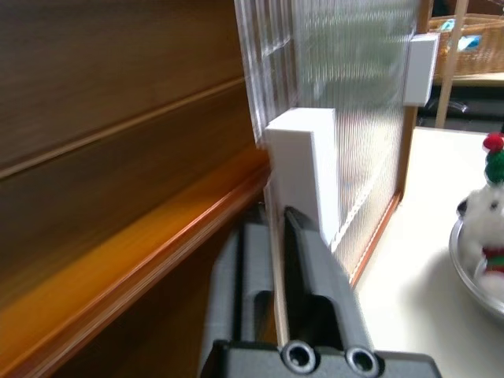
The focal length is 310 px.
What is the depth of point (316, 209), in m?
0.108
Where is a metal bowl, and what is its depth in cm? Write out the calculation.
Pixel: (469, 272)
Endpoints: (461, 279), (484, 268)
Apparent size = sqrt((484 - 461)^2 + (279 - 268)^2) = 25 px
Real size ≈ 2.0 cm
Depth = focal length * real size / apparent size = 310 * 2.0 / 25 = 24.8 cm
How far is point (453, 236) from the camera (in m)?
0.286
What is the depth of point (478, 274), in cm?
25.5
